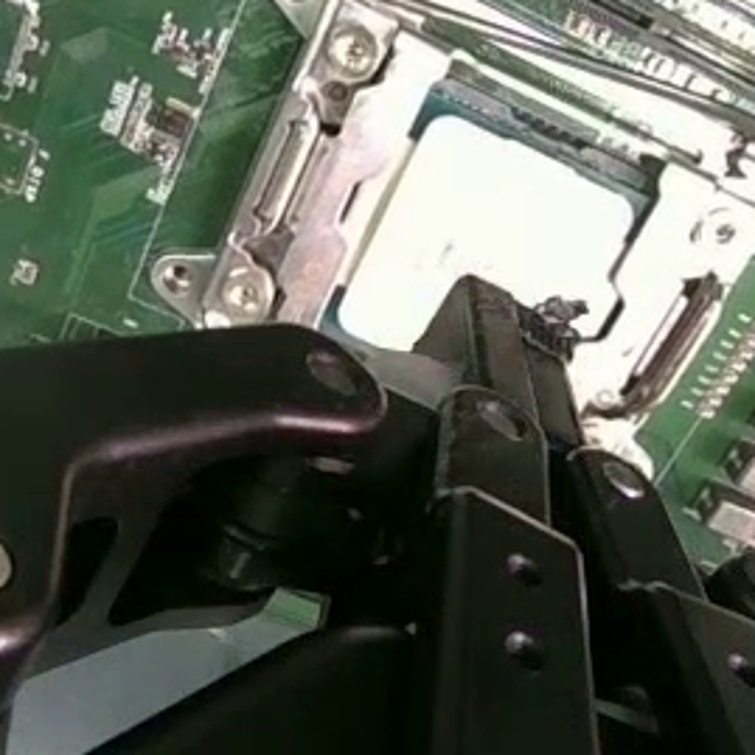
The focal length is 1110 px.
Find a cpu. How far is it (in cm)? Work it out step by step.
Pixel: (484, 211)
Opposite edges: (380, 218), (612, 295)
Span in the image = sqrt((612 - 380)^2 + (295 - 218)^2) = 244 px
Actual span: about 4.2 cm
Distance from the camera = focal length * actual span / span in the image = 1110 * 4.2 / 244 = 19.1 cm
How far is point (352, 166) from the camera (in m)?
0.18
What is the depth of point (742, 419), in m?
0.21
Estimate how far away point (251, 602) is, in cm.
10.9
